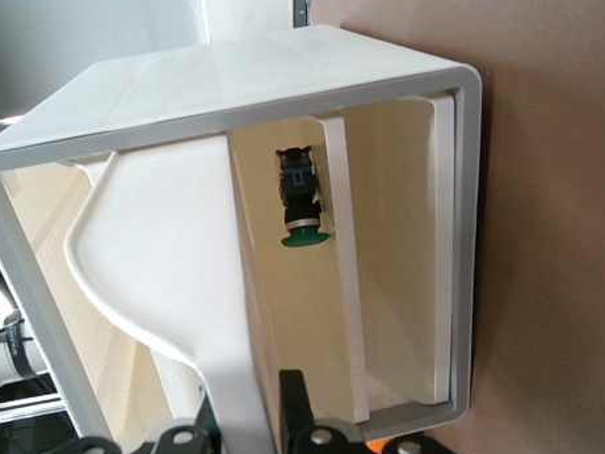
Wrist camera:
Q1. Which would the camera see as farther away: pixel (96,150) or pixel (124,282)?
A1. pixel (96,150)

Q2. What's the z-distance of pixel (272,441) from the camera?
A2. 13 centimeters

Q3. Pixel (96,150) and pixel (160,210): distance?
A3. 10 centimeters

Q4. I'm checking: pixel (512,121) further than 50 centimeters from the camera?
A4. no

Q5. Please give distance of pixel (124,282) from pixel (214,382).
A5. 4 centimeters

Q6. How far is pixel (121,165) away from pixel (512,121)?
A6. 21 centimeters

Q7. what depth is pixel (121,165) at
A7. 24 centimeters

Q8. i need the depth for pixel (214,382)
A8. 13 centimeters

